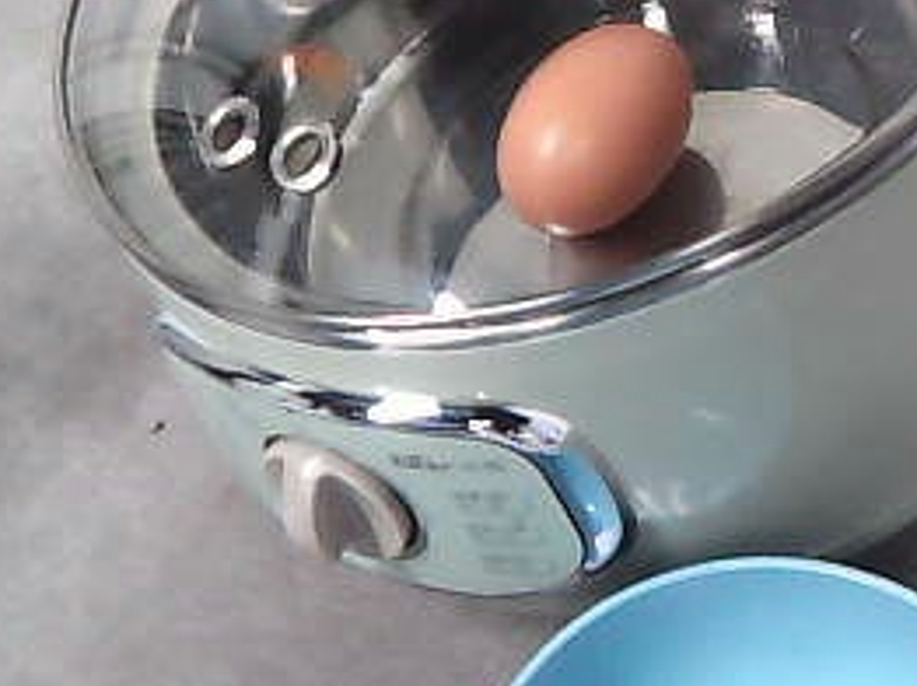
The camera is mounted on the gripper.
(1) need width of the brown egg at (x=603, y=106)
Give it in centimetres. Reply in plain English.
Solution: The brown egg at (x=603, y=106) is roughly 5.6 centimetres across.
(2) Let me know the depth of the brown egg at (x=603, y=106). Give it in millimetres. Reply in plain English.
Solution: Measured from the camera, the brown egg at (x=603, y=106) is 387 millimetres away.
